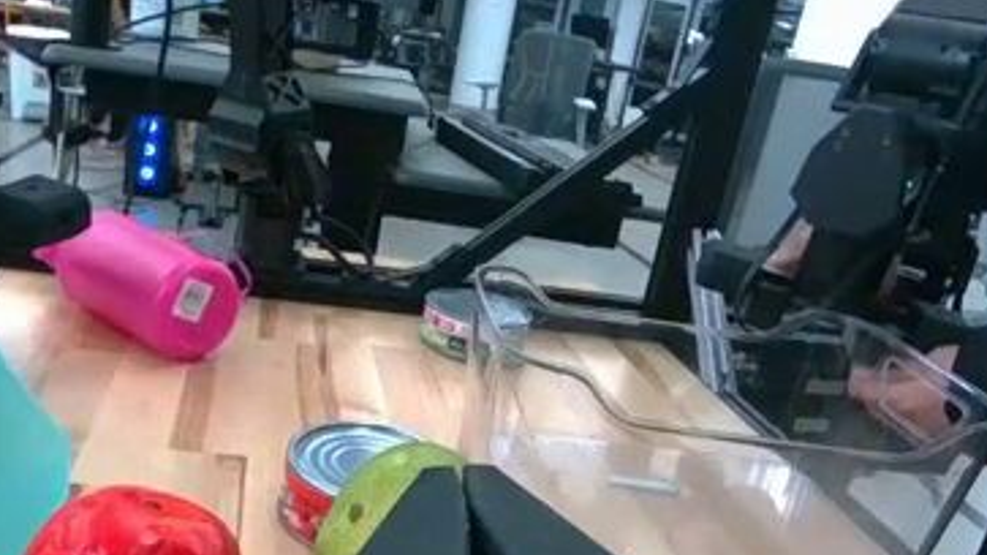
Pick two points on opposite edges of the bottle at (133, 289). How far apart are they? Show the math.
True size ≈ 6.8 cm
Opposite edges: (115, 324), (163, 235)
Size in pixels = √((163 - 115)² + (324 - 235)²) = 101 px
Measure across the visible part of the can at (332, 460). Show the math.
True size ≈ 6.5 cm
Opposite edges: (278, 513), (368, 425)
Size in pixels = √((368 - 278)² + (513 - 425)²) = 126 px
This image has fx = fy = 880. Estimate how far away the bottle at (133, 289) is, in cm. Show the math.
Depth = focal length · true size / size in pixels = 880 · 6.8 / 101 = 59.2 cm
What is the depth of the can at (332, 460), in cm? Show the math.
Depth = focal length · true size / size in pixels = 880 · 6.5 / 126 = 45.4 cm
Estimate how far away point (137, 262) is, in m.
0.585
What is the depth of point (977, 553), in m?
0.462
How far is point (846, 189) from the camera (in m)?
0.493
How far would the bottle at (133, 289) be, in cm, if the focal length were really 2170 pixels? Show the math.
Depth = focal length · true size / size in pixels = 2170 · 6.8 / 101 = 146.1 cm
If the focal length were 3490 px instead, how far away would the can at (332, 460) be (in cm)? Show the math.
Depth = focal length · true size / size in pixels = 3490 · 6.5 / 126 = 180.0 cm
